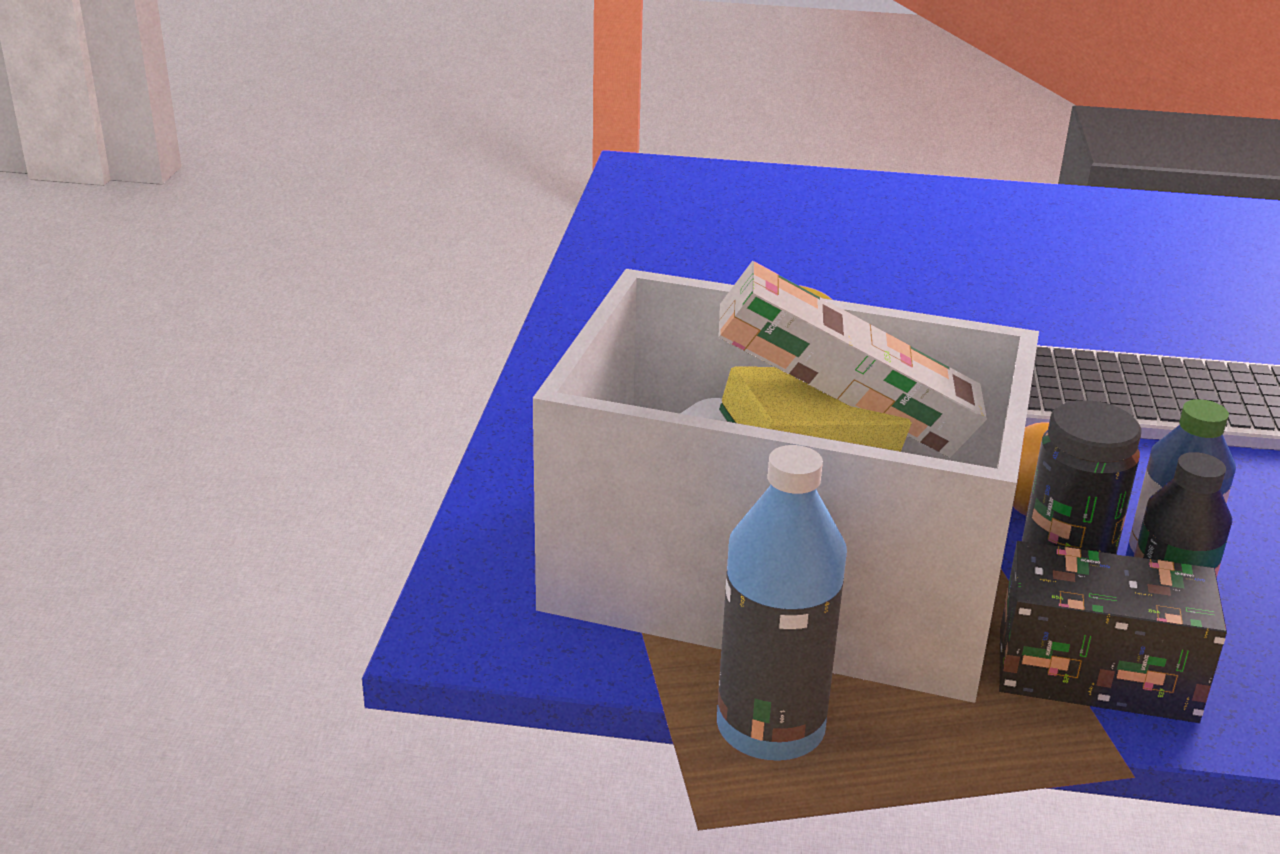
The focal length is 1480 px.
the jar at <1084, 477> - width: 62 millimetres.
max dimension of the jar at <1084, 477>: 99 millimetres.
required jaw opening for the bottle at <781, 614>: 66 millimetres.
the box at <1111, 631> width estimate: 131 millimetres.
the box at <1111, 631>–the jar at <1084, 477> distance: 105 millimetres.
